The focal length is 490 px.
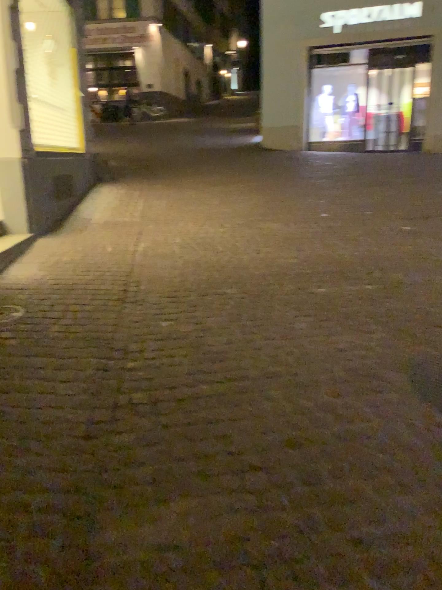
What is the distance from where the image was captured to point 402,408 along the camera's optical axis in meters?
2.26

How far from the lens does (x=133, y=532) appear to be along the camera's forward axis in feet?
5.37

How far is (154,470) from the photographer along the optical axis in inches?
75.4

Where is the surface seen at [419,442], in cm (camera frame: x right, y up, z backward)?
(83, -64, -203)

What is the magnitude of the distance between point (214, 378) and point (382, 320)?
1264mm

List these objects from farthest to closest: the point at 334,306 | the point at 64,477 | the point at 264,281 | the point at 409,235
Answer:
the point at 409,235
the point at 264,281
the point at 334,306
the point at 64,477

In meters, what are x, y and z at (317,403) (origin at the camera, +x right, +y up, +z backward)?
(0.46, -0.54, -2.31)

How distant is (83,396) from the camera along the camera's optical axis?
2.39 metres

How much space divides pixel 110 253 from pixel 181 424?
2.67 m

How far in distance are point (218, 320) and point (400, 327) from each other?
1152 millimetres

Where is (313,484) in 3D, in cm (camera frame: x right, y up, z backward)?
(35, -73, -183)

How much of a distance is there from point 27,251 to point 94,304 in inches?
60.1

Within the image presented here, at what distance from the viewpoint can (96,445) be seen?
2053 millimetres

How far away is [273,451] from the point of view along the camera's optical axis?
200 centimetres

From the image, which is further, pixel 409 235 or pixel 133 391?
pixel 409 235

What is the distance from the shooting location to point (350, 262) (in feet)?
13.9

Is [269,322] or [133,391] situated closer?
[133,391]

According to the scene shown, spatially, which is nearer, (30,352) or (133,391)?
(133,391)

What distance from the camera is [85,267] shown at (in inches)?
164

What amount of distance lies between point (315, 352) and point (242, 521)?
1270 millimetres

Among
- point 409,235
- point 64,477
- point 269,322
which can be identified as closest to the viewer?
point 64,477

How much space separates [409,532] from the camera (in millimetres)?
1623

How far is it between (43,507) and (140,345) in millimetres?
1256
